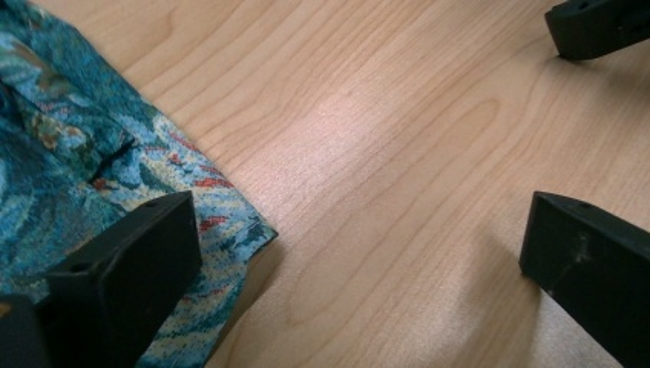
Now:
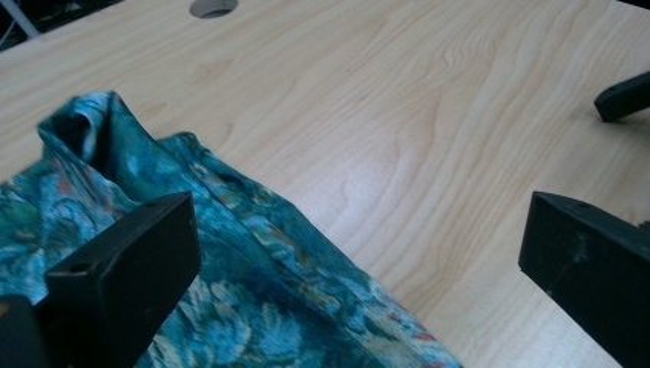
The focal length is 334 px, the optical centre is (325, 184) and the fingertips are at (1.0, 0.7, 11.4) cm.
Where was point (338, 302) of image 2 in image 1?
[82, 135]
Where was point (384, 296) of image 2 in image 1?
[170, 135]
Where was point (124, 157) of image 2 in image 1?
out of view
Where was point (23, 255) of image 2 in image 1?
out of view
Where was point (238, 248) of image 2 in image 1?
out of view
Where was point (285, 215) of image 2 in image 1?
[54, 37]
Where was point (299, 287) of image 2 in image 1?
[32, 118]
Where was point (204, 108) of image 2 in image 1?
out of view
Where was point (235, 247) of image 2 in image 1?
out of view
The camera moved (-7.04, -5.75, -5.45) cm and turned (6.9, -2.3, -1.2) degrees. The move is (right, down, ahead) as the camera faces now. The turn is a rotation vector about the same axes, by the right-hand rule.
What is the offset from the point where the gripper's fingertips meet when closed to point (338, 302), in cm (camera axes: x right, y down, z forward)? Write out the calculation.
Match in image 1: (82, 135)
Lens distortion: small
Corrected for the turn = (82, 135) rotated by (-6.9, 2.3, 1.2) degrees = (105, 172)
Parallax in x = 105 - 338 = -233 px
Pixels from centre = 105 - 325 = -220 px
Depth = (focal length * move right - pixels from centre * move ahead) / parallax = (334 * (-7.04) - (-220) * (-5.45)) / (-233) = (-2351.36 - 1199) / (-233) = -3550.36 / (-233) = 15.2 cm
Right of the camera = (x - centre x) * depth / focal length = (338 - 325) * 15.2 / 334 = 0.6 cm
Down from the camera = (y - centre y) * depth / focal length = (302 - 184) * 15.2 / 334 = 5.4 cm
Offset = (right, down, depth) - fingertips = (0.6, 5.4, 15.2) - (1.0, 0.7, 11.4) = (-0.4, 4.7, 3.8) cm
Between the fingers? no
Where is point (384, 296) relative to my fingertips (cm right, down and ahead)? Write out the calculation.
Match in image 1: (170, 135)
Lens distortion: small
Corrected for the turn = (170, 135) rotated by (-6.9, 2.3, 1.2) degrees = (188, 173)
Parallax in x = 188 - 384 = -196 px
Pixels from centre = 188 - 325 = -137 px
Depth = (focal length * move right - pixels from centre * move ahead) / parallax = (334 * (-7.04) - (-137) * (-5.45)) / (-196) = (-2351.36 - 746.65) / (-196) = -3098.01 / (-196) = 15.8 cm
Right of the camera = (x - centre x) * depth / focal length = (384 - 325) * 15.8 / 334 = 2.8 cm
Down from the camera = (y - centre y) * depth / focal length = (296 - 184) * 15.8 / 334 = 5.3 cm
Offset = (right, down, depth) - fingertips = (2.8, 5.3, 15.8) - (1.0, 0.7, 11.4) = (1.8, 4.6, 4.4) cm
Between the fingers? no
